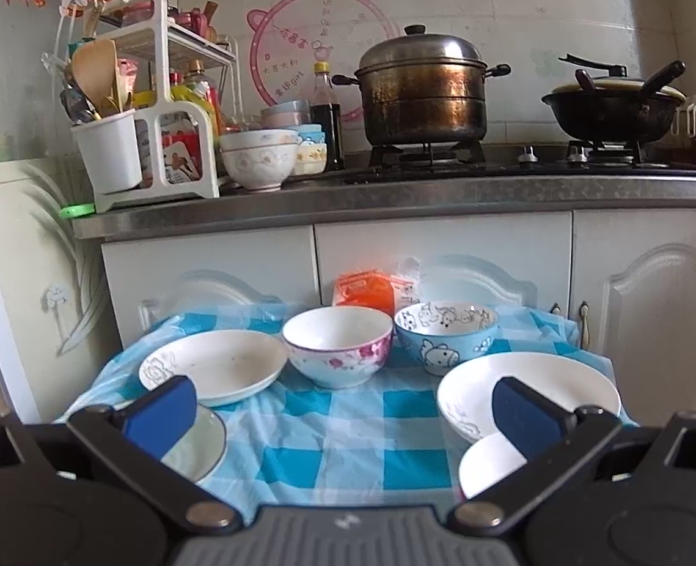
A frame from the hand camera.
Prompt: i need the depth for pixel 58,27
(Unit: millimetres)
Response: About 600 mm

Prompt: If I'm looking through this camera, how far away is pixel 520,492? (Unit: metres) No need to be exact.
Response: About 0.06 m

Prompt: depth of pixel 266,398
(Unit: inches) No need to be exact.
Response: About 18 in

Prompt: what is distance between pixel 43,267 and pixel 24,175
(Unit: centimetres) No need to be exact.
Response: About 16 cm

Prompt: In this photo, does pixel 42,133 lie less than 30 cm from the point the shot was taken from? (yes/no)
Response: No

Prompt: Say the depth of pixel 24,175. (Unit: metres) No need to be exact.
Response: About 0.58 m

